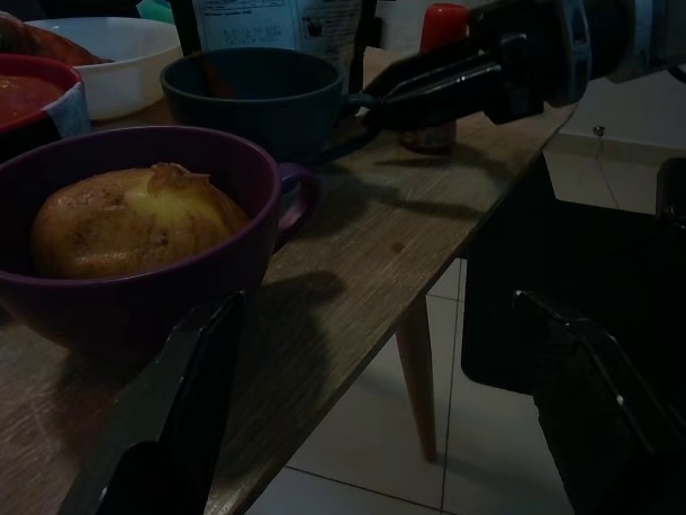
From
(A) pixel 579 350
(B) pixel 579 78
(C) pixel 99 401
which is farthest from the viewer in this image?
(B) pixel 579 78

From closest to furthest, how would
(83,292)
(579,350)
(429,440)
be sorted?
(579,350) < (83,292) < (429,440)

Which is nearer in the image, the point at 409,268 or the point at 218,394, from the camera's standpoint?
the point at 218,394

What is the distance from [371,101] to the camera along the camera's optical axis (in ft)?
0.828

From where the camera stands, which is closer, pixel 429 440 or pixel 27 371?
pixel 27 371

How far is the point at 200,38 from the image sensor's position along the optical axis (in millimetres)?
278

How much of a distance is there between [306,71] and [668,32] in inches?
7.68

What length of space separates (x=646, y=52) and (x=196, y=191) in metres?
0.230

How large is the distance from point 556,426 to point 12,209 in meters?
0.187

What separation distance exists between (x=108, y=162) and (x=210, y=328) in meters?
0.142

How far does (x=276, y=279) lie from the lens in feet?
0.714

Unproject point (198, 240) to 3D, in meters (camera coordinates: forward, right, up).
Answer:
(0.158, -0.050, 0.006)

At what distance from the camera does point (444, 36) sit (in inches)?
10.85

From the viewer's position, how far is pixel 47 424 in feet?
0.511

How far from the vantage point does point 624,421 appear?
0.216 feet

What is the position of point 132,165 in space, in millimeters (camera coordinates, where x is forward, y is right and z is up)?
(194, -91, 39)

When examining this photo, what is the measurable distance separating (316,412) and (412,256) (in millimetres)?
101

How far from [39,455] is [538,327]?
15.8 centimetres

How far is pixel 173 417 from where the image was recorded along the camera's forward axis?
6.5cm

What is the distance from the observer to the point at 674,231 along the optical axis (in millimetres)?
971

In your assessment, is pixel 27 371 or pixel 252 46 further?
pixel 252 46

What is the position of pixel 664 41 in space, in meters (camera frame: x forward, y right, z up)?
(0.220, 0.160, 0.108)

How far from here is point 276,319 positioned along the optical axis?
0.648ft
